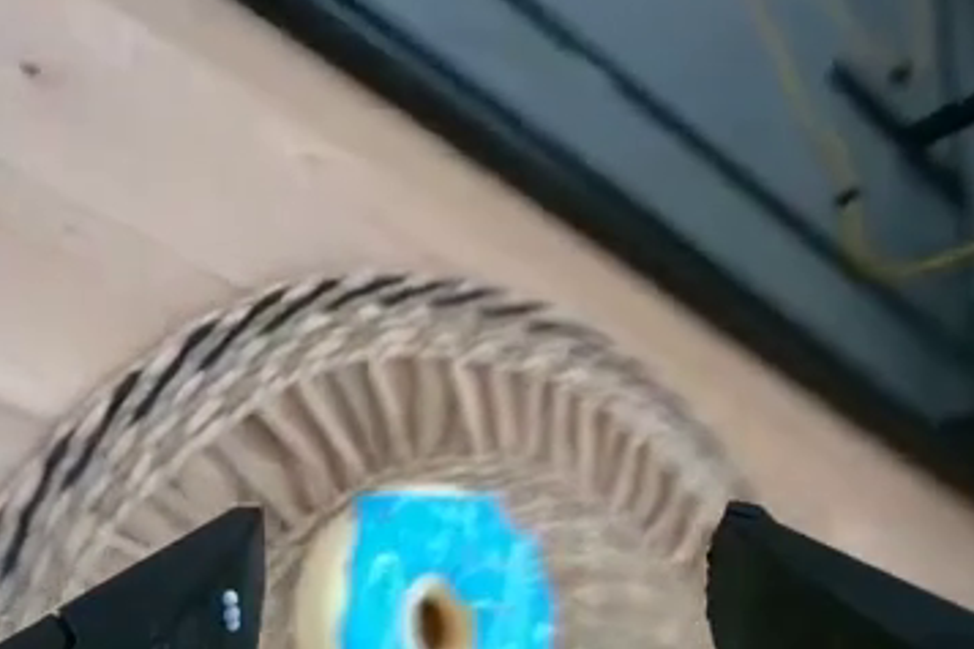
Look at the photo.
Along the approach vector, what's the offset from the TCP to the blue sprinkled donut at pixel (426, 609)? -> 10.7 cm
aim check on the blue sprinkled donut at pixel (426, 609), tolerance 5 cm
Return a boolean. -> False
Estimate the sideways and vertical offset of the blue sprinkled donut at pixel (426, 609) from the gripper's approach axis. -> Right 0.3 cm, then down 8.1 cm
